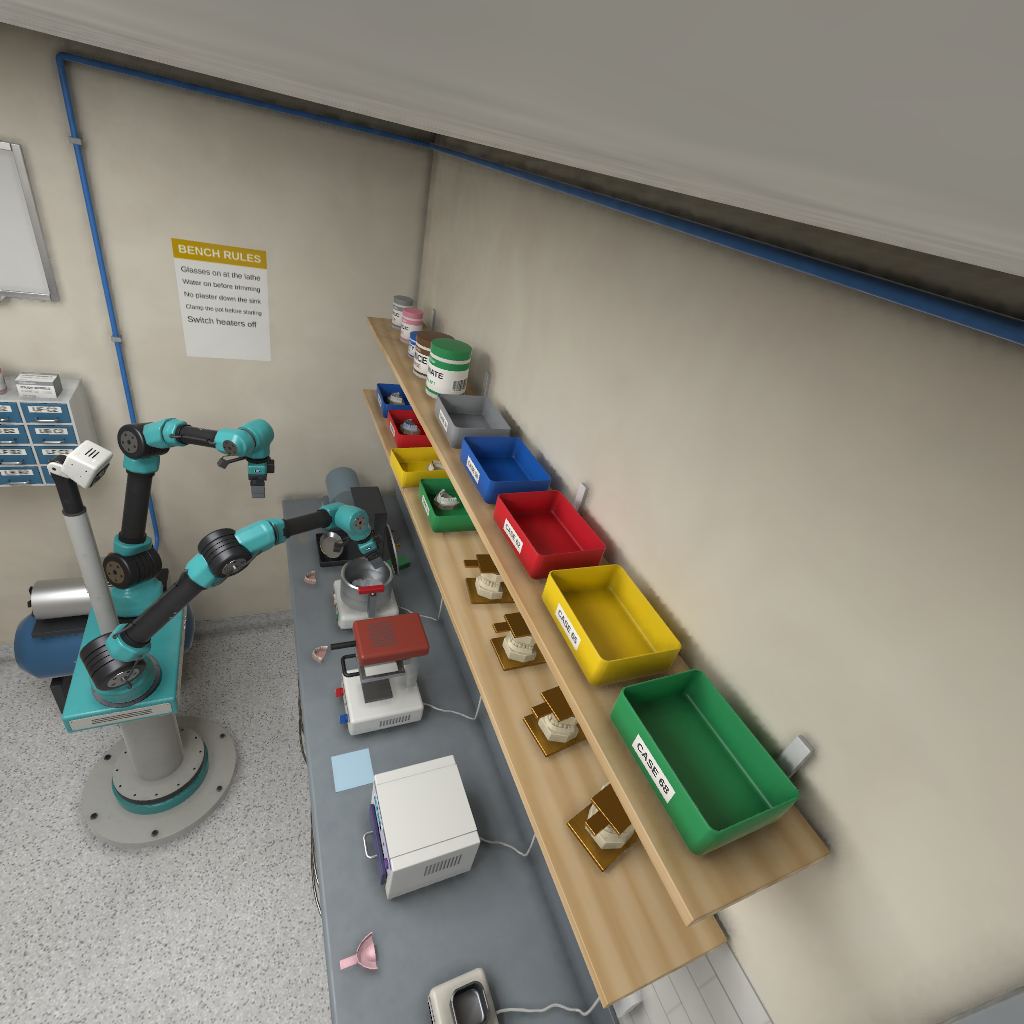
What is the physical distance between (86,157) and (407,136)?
100.8 centimetres

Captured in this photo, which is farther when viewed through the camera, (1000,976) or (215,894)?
(215,894)

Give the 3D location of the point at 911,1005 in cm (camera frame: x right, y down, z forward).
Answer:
(45.1, 55.7, 59.7)

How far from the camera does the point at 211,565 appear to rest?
57.13 inches

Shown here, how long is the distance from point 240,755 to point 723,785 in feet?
7.770

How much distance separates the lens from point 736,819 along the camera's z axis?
66.7cm

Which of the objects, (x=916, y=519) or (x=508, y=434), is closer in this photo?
(x=916, y=519)

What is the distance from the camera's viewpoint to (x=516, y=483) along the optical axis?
1134 mm

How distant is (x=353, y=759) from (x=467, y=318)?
4.672ft

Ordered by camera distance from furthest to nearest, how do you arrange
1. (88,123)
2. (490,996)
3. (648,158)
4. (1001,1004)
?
(88,123)
(490,996)
(1001,1004)
(648,158)

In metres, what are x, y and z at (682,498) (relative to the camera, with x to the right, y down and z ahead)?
(0.285, -0.023, 0.883)

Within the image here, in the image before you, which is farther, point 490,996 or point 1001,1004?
point 490,996

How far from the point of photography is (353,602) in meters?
1.945

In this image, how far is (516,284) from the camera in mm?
1398

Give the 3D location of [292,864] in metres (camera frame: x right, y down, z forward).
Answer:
(-0.864, 1.388, 2.082)

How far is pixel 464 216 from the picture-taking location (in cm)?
171.0

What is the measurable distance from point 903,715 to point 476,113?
28.37 inches

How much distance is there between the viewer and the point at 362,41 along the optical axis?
0.158ft

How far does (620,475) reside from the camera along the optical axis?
1.033 metres

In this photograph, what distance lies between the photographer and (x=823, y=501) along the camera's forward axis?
2.164ft

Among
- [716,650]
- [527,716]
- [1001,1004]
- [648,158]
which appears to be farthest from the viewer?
[527,716]

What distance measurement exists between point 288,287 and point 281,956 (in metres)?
2.432

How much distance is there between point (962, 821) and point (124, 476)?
2.728 m
